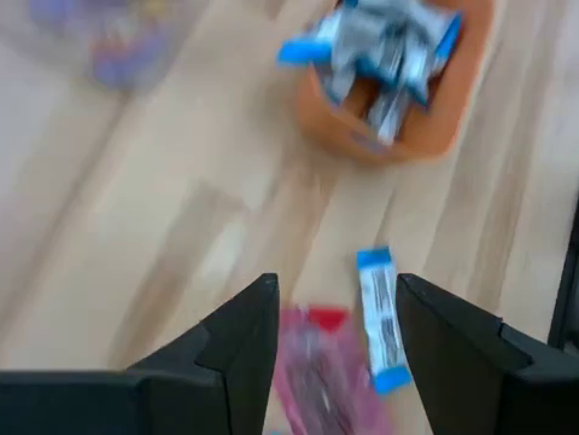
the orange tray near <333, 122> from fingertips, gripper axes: Right: 7 mm; up: 32 mm; forward: 136 mm
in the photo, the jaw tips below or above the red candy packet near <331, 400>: Above
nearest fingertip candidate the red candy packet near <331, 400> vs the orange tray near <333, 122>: The orange tray
